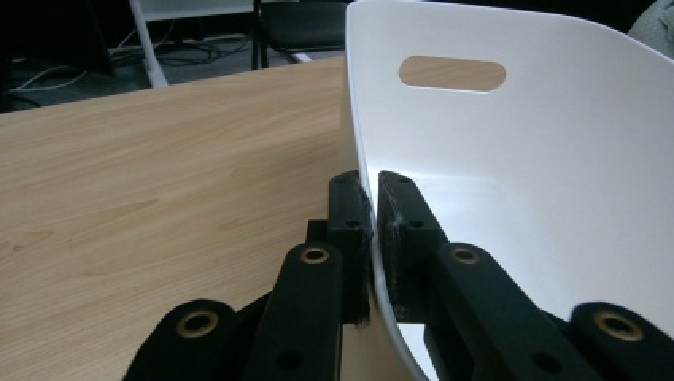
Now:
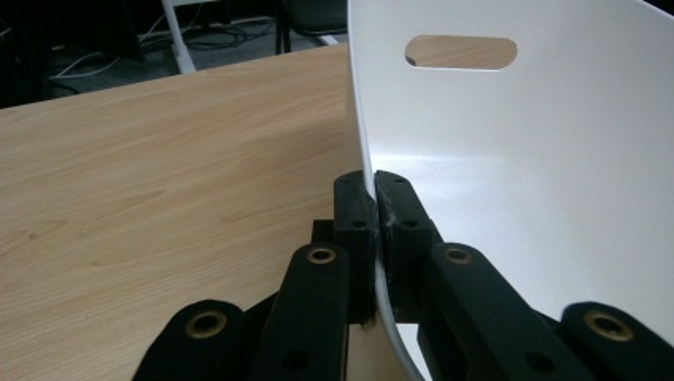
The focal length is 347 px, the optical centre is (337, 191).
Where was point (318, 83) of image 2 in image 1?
[306, 96]
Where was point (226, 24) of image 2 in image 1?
[199, 40]
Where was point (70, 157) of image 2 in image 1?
[54, 167]
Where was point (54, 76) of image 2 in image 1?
[14, 89]
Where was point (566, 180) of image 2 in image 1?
[546, 184]
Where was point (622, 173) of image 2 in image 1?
[597, 176]
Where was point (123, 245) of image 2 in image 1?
[116, 254]
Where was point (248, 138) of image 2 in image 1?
[240, 148]
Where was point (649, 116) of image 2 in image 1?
[618, 124]
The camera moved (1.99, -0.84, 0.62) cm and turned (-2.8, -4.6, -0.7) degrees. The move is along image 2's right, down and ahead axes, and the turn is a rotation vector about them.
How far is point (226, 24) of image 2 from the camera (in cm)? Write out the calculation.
In image 1: (199, 40)
Lens distortion: small
Without the rotation = (199, 40) rotated by (2.8, 4.6, 0.7) degrees = (230, 22)
Shift in x = 230 − 226 = 4 px, too small to triangulate
Estimated depth ≈ 197.2 cm
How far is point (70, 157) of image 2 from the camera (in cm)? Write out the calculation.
In image 1: (54, 167)
Lens distortion: small
Without the rotation = (54, 167) rotated by (2.8, 4.6, 0.7) degrees = (97, 149)
Shift in x = 97 − 70 = 27 px
Pixels from centre = 97 − 337 = -240 px
Depth = (focal length × move right − pixels from centre × move ahead) ÷ shift = (347 × 1.99 − (-240) × 0.62) ÷ 27 = (690.53 − (-148.8)) ÷ 27 = 839.33 ÷ 27 = 31.1 cm
